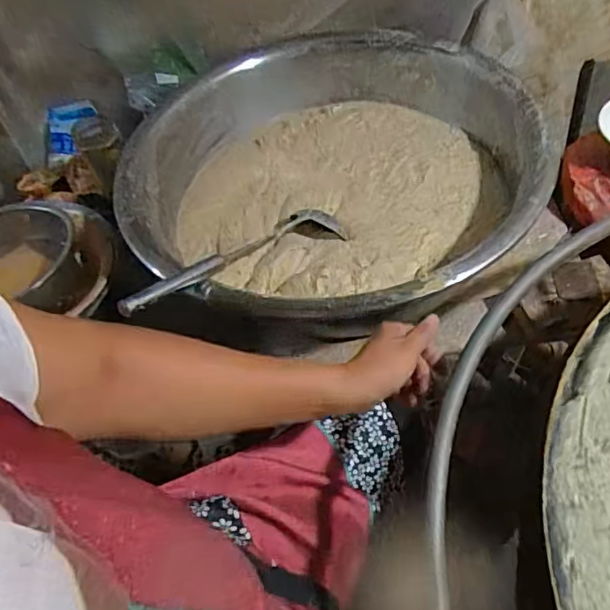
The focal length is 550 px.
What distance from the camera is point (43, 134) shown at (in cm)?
112.6

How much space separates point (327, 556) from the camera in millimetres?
558

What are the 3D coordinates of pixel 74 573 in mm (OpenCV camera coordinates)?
(-83, 100, 220)

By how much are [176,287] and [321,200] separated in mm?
322

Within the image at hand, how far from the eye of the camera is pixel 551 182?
2.151 feet

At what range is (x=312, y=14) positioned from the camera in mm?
962

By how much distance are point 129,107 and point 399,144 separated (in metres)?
0.502

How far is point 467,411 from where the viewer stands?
133.7cm

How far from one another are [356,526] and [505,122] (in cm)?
64.2

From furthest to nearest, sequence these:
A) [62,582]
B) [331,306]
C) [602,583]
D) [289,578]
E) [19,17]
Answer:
1. [19,17]
2. [331,306]
3. [289,578]
4. [602,583]
5. [62,582]

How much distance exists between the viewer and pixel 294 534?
55.3 centimetres

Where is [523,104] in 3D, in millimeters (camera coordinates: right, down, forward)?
(326, -297, 765)

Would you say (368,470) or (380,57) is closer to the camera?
(368,470)

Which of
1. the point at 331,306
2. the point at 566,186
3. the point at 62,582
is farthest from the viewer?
the point at 566,186

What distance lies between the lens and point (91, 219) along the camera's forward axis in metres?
0.887

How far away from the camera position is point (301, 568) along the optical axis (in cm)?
53.1

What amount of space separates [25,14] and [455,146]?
0.767 m

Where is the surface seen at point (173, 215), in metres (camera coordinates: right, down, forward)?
(-0.198, -0.141, 0.898)

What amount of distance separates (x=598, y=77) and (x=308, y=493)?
936 millimetres

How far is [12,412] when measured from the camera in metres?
0.260

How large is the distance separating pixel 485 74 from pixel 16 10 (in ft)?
2.616

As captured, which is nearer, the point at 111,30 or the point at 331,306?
the point at 331,306

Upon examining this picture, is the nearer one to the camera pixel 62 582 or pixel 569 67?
pixel 62 582
